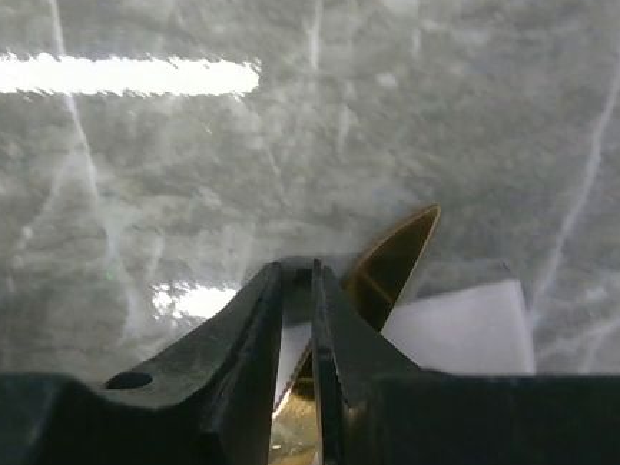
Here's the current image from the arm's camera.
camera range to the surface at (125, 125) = 14.5 cm
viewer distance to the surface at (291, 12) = 13.6 cm
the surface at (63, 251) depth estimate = 15.5 cm
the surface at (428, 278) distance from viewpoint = 15.1 cm
